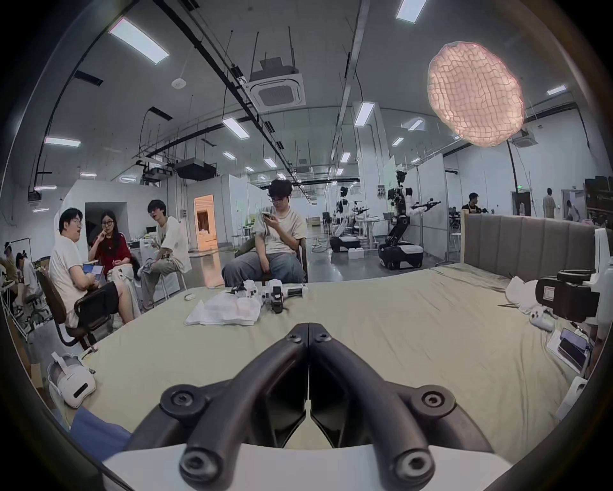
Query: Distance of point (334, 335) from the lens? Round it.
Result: Looks like 0.54 metres.
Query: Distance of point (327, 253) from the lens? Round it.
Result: Looks like 4.27 metres.
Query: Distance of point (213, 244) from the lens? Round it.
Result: Looks like 7.02 metres.
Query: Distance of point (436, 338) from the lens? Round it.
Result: Looks like 0.42 metres.
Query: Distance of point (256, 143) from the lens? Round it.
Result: Looks like 6.43 metres.
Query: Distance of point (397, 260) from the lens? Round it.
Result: Looks like 2.49 metres.
